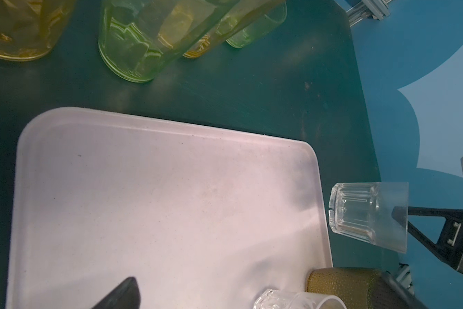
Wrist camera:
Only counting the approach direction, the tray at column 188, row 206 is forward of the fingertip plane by 5.3 inches.
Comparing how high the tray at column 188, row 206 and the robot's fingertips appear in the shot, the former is higher.
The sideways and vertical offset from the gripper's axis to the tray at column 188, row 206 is 2.7 inches left and 2.8 inches down.
